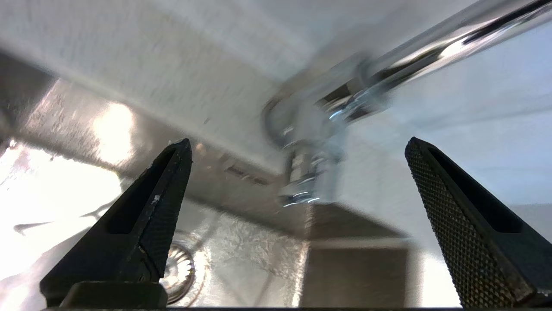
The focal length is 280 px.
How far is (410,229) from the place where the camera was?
39.1 centimetres

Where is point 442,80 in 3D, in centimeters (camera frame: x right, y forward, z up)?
(15.6, 25.9, 7.3)

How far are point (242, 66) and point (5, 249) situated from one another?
1.158 ft

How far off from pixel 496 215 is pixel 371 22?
0.181 meters

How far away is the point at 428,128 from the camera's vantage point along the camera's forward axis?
0.329m

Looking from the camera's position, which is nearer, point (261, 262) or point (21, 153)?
point (21, 153)

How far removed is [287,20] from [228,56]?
0.064 m

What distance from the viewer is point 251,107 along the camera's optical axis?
0.266m

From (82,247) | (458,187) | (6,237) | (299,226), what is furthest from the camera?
(299,226)

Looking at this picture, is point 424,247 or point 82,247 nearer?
point 82,247

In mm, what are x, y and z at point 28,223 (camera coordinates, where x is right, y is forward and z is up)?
(-307, 341, -80)

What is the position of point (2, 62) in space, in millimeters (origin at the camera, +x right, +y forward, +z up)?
(-186, 188, 65)

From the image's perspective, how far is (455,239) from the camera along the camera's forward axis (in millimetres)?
88

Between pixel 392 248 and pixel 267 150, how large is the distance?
0.265m

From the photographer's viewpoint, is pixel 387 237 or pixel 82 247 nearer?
pixel 82 247

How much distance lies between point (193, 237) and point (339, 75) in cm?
36.1

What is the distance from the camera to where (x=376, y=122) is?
0.339 m

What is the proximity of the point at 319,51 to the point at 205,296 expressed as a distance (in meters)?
0.401

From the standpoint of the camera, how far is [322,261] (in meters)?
0.498

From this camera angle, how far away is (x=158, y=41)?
22.5cm

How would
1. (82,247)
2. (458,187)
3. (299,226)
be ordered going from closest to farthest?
(82,247) < (458,187) < (299,226)

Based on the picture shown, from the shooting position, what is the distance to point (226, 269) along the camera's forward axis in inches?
18.58

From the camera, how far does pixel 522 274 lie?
0.066 metres
